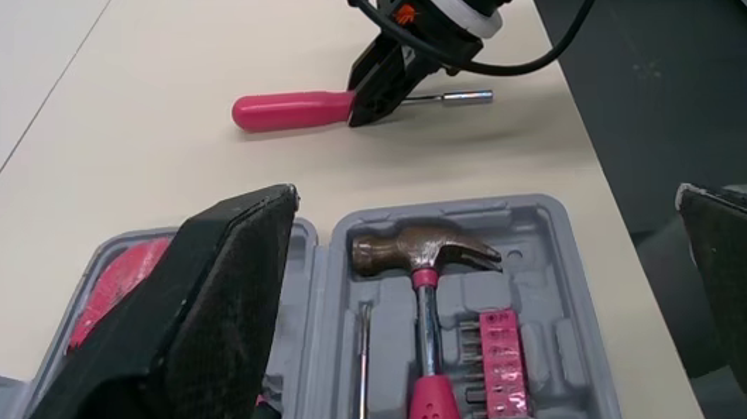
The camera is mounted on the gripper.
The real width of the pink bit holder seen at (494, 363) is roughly 17 mm.
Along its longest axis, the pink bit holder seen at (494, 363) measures 45 mm.
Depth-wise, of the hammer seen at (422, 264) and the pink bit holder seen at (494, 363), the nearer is the pink bit holder.
